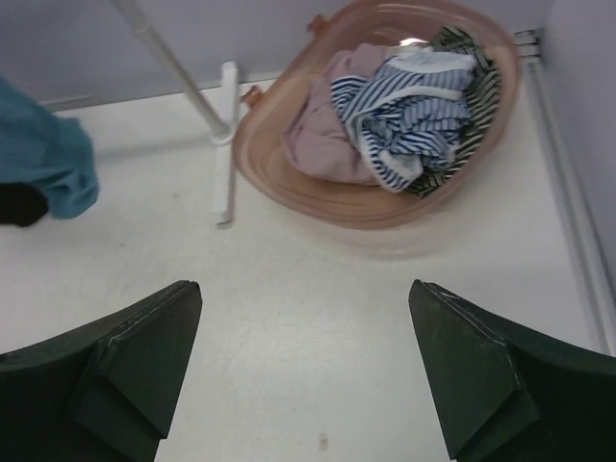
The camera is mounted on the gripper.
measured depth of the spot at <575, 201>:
53.7 cm
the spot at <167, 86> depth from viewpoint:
83.3 cm
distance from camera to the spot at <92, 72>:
83.5 cm
